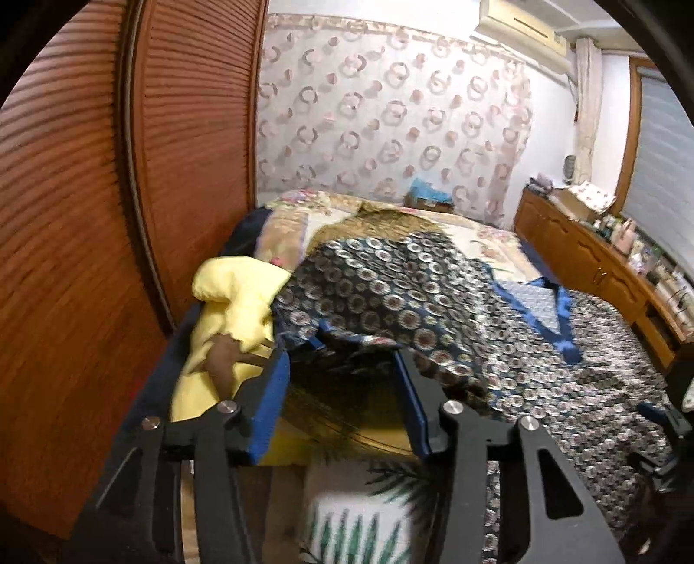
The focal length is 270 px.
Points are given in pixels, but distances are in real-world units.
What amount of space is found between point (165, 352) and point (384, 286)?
51.5cm

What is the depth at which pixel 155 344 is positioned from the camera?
0.563m

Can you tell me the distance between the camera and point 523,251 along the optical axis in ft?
4.051

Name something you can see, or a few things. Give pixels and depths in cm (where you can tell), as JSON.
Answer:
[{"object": "floral bedspread", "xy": [486, 243], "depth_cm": 119.8}, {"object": "wooden dresser", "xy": [599, 260]}, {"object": "yellow cloth", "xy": [230, 304], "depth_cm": 37.0}]

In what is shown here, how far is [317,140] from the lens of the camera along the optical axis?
179.7 centimetres

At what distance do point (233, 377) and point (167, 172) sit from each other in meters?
0.524

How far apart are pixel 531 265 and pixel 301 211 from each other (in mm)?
1161

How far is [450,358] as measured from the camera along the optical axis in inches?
6.58

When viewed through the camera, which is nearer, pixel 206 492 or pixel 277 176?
pixel 206 492

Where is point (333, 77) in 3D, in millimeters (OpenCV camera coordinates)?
(-42, -1563, 1486)

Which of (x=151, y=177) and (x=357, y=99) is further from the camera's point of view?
(x=357, y=99)

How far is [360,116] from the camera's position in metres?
1.669

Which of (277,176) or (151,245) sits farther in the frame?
(277,176)

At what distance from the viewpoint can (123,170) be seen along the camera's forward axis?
0.358m

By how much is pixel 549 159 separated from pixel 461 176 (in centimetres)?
98.5

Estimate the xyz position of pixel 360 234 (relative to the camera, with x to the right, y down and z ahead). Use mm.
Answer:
(25, -68, 315)

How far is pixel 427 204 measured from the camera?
1817mm

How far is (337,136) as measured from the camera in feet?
5.810
